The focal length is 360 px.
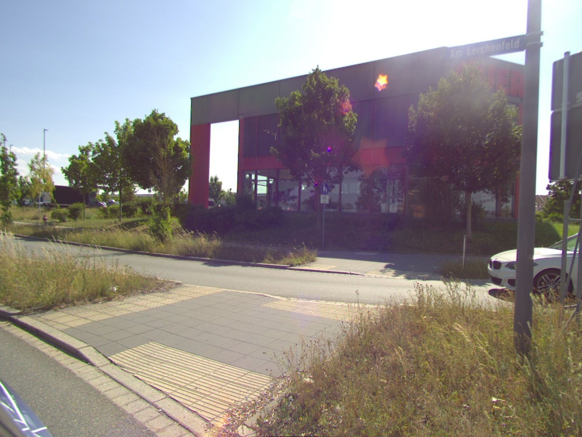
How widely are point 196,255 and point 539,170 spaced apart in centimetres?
1227

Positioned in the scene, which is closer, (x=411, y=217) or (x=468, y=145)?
(x=468, y=145)

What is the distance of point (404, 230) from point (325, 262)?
10223 millimetres

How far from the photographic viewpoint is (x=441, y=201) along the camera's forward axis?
2008cm

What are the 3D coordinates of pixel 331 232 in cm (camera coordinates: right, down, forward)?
(232, 79, 2032)

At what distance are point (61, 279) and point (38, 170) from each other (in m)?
37.7

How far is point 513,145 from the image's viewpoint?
50.4 ft

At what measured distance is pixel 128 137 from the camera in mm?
25944

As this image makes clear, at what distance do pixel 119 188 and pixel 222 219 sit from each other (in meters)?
11.4

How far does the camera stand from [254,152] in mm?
31193

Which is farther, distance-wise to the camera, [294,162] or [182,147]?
[182,147]

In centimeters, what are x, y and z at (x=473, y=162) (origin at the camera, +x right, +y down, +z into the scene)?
(763, -228, 1499)

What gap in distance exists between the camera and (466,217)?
20385 millimetres

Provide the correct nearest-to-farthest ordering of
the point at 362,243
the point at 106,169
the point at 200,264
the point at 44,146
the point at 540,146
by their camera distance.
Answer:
the point at 540,146 < the point at 200,264 < the point at 362,243 < the point at 106,169 < the point at 44,146

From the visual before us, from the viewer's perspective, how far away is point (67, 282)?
22.9 feet

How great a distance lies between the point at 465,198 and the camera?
1999 cm

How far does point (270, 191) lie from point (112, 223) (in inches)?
530

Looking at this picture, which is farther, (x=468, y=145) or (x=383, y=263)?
(x=468, y=145)

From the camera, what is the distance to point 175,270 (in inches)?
426

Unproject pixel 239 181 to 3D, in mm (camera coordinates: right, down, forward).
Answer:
(-4559, -3156, 32196)

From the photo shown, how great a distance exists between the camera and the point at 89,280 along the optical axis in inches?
266

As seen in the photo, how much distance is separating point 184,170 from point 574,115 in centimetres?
2549

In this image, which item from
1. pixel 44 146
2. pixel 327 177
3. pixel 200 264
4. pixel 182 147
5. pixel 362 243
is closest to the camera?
pixel 200 264
